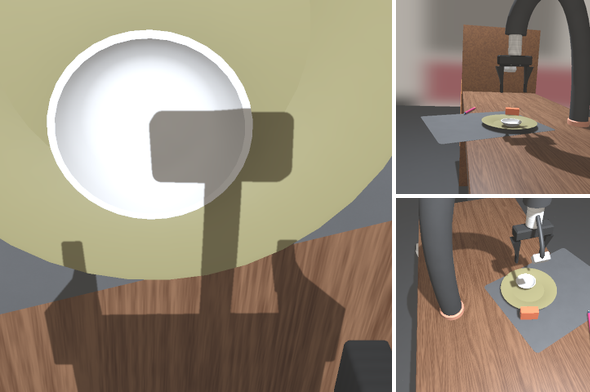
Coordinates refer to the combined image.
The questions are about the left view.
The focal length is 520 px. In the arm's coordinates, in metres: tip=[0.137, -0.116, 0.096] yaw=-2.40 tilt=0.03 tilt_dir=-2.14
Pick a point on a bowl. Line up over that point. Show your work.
Bowl: pixel (149, 124)
Going straight down, the gripper lands at: (151, 125)
Error right in the image ~ -0.001 m
Error up in the image ~ 0.000 m
Image right, in the arm's axes = (cos(yaw), sin(yaw)) = (cos(-2.40), sin(-2.40)) = (-0.737, -0.675)
Image up, in the arm's axes = (-sin(yaw), cos(yaw)) = (0.675, -0.737)
Move = error right * image right + error up * image up = -0.001 * (-0.737, -0.675) + 0.000 * (0.675, -0.737) = (0.001, 0.001) m
New position = tip + move = (0.137, -0.116) + (0.001, 0.001) = (0.138, -0.115) m
Length of the move = sqrt(0.001**2 + 0.001**2) = 0.001 m
Lined up before the move (within 0.02 m)? 0.001 < 0.02, so yes
